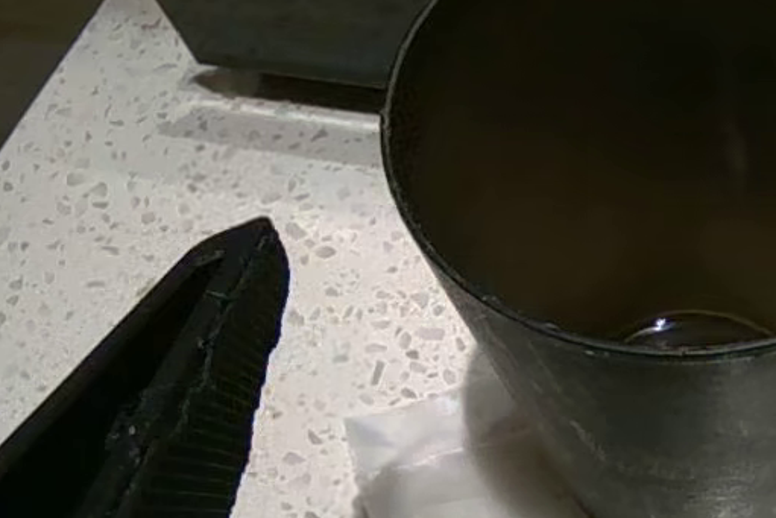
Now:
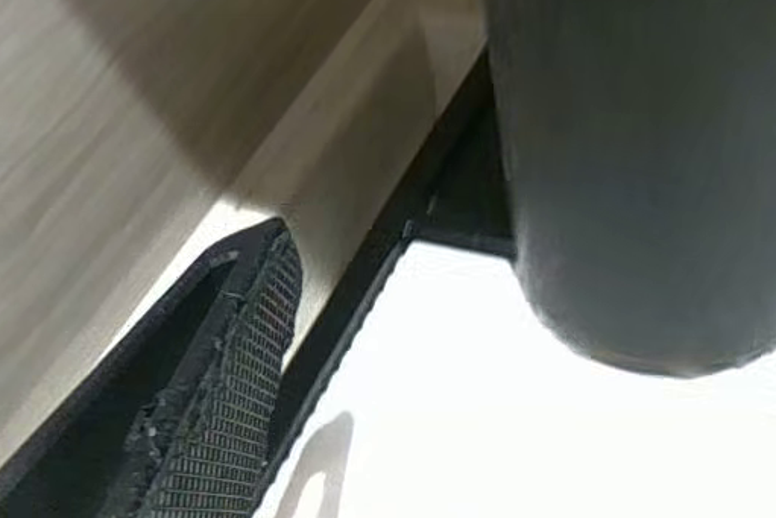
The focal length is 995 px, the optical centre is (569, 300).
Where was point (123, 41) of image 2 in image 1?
out of view
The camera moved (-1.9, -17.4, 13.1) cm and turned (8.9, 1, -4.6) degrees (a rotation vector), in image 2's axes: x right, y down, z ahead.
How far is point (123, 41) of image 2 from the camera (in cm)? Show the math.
Match in image 1: out of view, so can't triangulate
Estimated depth: about 21.3 cm
